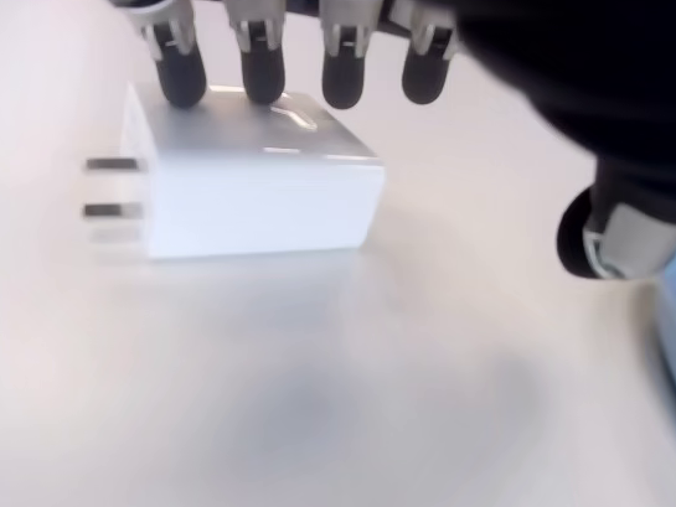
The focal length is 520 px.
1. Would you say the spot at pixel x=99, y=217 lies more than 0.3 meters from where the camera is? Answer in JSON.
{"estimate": false}
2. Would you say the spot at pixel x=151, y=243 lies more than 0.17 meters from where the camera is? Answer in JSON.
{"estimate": false}
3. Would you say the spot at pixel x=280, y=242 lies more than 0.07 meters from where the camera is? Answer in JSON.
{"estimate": true}
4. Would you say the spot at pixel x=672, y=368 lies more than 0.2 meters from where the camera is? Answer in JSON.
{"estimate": false}
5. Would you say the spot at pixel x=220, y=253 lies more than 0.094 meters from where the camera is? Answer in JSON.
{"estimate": true}
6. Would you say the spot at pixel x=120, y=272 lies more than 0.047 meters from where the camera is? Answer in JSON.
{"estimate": true}
